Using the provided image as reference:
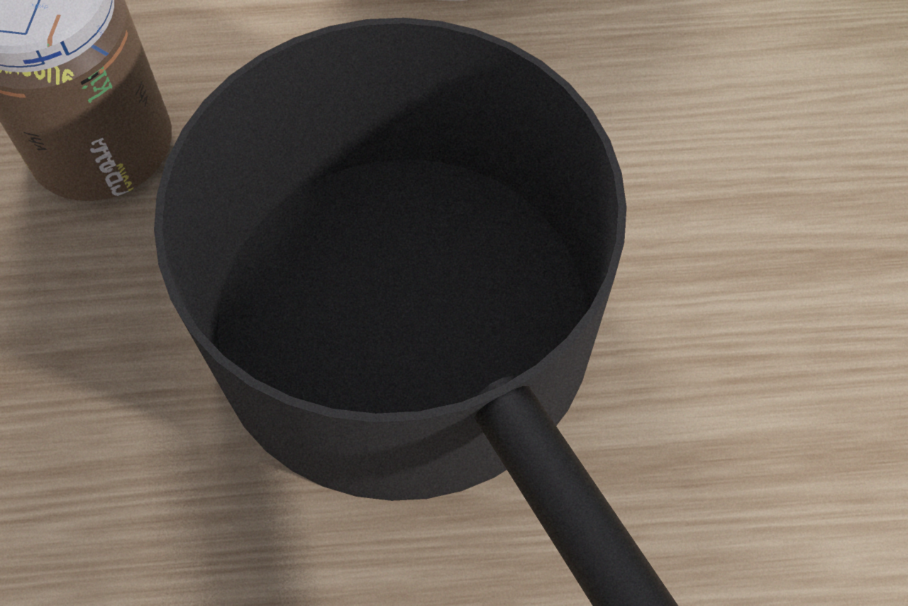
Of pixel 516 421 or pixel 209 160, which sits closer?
pixel 516 421

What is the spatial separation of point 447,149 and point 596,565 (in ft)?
0.771

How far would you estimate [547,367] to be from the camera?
1.256ft

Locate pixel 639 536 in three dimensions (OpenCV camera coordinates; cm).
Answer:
(7.4, 9.2, 45.2)

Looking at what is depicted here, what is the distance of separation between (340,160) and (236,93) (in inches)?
3.35

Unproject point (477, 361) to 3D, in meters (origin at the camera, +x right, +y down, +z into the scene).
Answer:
(0.010, 0.025, 0.483)

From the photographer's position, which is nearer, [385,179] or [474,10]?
[385,179]

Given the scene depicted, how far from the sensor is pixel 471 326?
490 millimetres

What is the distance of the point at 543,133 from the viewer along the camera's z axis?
468mm

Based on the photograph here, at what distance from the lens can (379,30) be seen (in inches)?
17.80

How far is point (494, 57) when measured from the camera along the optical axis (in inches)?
17.77

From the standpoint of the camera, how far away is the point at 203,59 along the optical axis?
1.841 ft

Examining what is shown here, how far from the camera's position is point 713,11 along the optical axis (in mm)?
573

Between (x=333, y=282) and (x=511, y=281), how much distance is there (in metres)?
0.078

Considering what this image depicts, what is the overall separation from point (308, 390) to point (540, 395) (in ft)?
0.380

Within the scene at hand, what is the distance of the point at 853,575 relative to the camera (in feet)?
1.460
